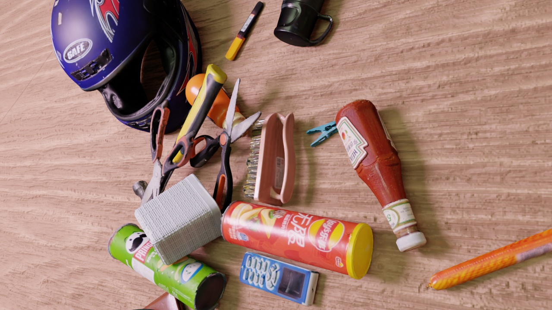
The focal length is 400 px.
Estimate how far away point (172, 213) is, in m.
0.592
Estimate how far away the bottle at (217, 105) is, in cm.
70.5
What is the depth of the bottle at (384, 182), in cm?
52.0
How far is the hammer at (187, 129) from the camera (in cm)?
69.5
